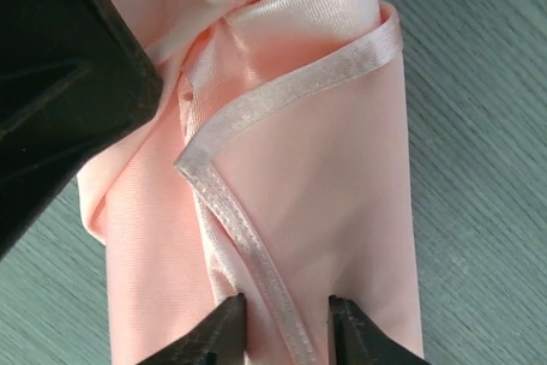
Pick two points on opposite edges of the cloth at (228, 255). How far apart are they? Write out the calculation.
Physical span ≈ 9.7 cm
Endpoints: (107, 264), (412, 243)
Apparent span = √((412 − 107)² + (264 − 243)²) = 306 px
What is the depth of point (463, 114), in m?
0.132
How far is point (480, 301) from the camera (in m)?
0.150
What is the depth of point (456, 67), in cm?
12.8
